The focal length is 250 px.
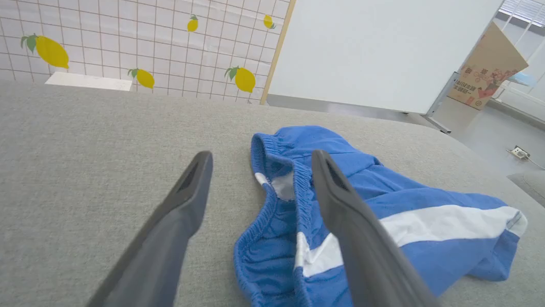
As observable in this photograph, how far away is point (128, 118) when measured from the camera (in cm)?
28.2

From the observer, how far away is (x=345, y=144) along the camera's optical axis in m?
0.299

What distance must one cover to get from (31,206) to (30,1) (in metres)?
0.748

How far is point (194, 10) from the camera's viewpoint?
2.305 feet

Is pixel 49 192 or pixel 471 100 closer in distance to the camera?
pixel 49 192

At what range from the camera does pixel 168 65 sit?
78.2 centimetres

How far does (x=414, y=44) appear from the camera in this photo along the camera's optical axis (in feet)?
4.001

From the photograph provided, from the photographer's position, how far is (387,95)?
4.555 ft

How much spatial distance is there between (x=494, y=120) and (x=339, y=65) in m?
1.926

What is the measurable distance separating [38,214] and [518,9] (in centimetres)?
360.9

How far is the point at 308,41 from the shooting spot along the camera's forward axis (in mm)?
1049

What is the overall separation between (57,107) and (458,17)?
5.185 feet

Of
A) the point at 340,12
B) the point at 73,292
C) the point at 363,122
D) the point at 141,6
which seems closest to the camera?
the point at 73,292

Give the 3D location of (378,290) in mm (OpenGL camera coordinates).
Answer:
(24, -31, -60)

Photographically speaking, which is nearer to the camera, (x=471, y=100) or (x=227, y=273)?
(x=227, y=273)

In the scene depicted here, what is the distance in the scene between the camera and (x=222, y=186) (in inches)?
9.45

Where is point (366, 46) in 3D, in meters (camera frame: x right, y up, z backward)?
(0.429, 0.492, -1.150)

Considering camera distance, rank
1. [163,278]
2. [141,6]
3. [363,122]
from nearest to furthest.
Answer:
1. [163,278]
2. [363,122]
3. [141,6]

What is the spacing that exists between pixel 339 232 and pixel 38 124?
0.302 metres

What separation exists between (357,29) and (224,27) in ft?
2.037

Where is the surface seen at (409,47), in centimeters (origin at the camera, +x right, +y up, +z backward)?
(65.9, 51.6, -122.1)

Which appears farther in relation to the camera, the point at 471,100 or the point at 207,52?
the point at 471,100

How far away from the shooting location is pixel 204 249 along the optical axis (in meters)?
0.187
